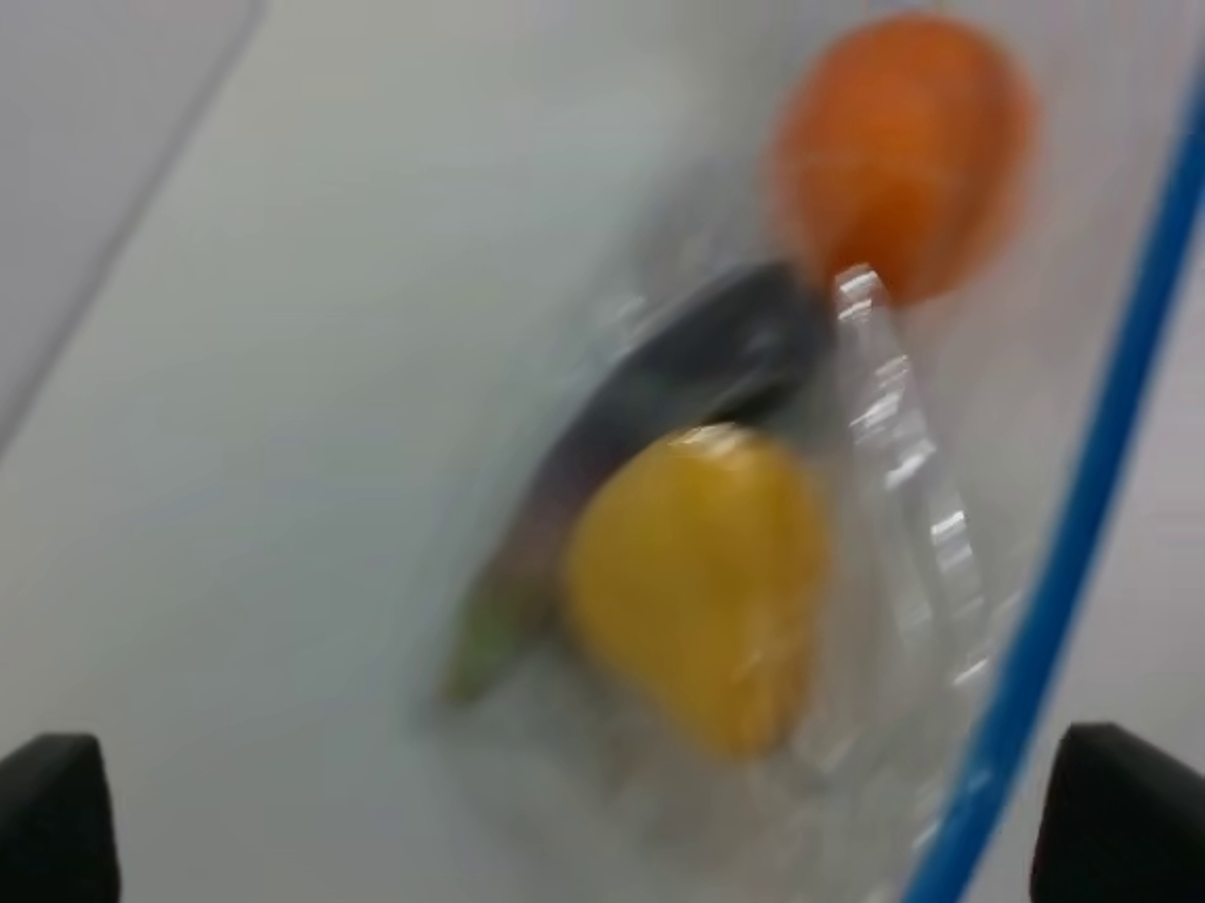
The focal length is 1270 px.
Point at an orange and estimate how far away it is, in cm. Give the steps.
Pixel: (899, 152)
Endpoints: (780, 124), (1016, 183)
Apparent span = √((1016 − 780)² + (183 − 124)²) = 243 px
Physical span ≈ 7.3 cm
Depth = focal length × physical span / apparent span = 1270 × 7.3 / 243 = 38.2 cm
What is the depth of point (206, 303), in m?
0.495
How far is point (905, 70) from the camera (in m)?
0.374
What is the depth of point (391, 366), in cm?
44.7
